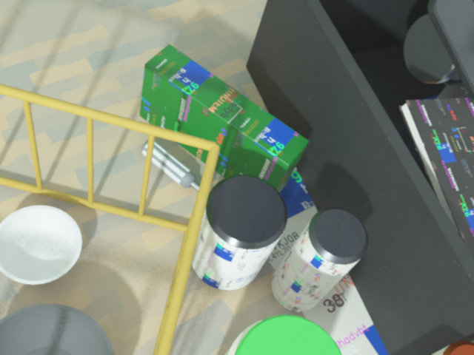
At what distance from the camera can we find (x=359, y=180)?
1.866ft

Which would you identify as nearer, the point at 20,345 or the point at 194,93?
the point at 20,345

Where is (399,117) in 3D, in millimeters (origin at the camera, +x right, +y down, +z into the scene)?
(207, -77, 755)

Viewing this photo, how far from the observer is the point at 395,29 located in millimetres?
784

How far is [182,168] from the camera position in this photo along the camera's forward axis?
0.634 metres

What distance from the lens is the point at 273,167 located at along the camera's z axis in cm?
59.1

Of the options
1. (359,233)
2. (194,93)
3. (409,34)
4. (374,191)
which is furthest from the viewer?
(409,34)

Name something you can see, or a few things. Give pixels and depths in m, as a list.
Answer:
- box (218, 119): 0.592 m
- bowl (38, 244): 0.574 m

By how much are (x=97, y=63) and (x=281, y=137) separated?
0.850 ft

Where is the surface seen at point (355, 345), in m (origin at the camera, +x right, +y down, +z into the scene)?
(0.119, 0.168, 0.591)

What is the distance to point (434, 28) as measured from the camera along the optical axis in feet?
2.044

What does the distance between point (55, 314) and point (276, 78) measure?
35.0 cm

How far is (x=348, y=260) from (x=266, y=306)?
138mm

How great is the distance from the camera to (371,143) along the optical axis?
21.13 inches

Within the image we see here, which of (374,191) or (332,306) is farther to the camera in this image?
(332,306)

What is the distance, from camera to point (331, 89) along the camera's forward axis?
1.894 feet

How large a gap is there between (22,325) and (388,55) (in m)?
0.572

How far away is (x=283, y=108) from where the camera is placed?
0.681 metres
